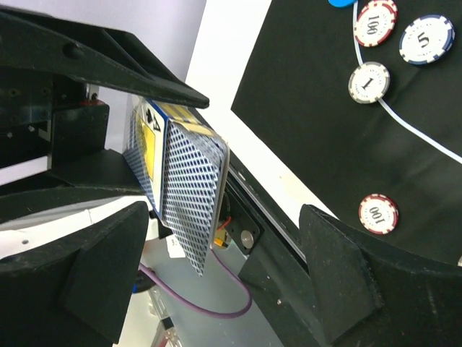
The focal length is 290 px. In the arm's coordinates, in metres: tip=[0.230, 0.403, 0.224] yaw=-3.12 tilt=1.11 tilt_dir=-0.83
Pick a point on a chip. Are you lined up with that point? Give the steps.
Chip: pixel (377, 209)
Going straight down, the gripper lands at: (223, 208)
Gap right in the image: about -0.020 m (measured parallel to the ground, though from here the point appears right of the landing spot)
Gap up in the image: about -0.039 m
Image right, in the arm's axes = (cos(yaw), sin(yaw)) = (cos(-3.12), sin(-3.12)) = (-1.000, -0.022)
Image up, in the arm's axes = (-sin(yaw), cos(yaw)) = (0.022, -1.000)
Move = gap right * image right + gap up * image up = -0.020 * (-1.000, -0.022) + (-0.039) * (0.022, -1.000) = (0.019, 0.039) m
New position = tip + move = (0.230, 0.403) + (0.019, 0.039) = (0.249, 0.442) m
Distance to move = sqrt(0.019^2 + 0.039^2) = 0.043 m
Lined up (within 0.02 m)? 0.043 >= 0.02, so no
